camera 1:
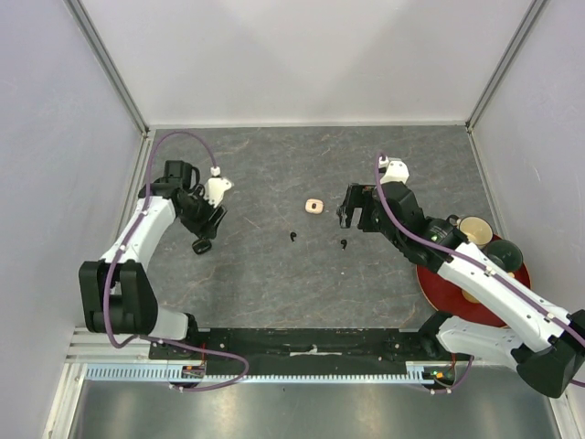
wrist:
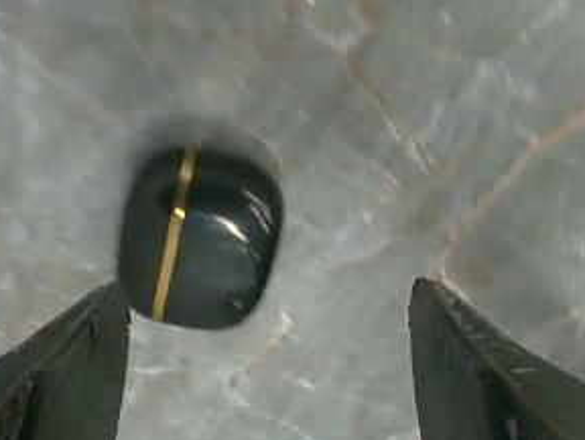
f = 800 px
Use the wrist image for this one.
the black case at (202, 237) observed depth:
21.4 centimeters
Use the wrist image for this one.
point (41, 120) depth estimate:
22.2 centimeters
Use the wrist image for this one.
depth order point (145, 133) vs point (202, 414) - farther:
point (202, 414)
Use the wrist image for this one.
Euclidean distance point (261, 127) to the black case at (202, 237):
3.6 centimeters
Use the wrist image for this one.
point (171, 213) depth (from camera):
21.1 centimeters
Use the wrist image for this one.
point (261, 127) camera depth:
22.4 centimeters
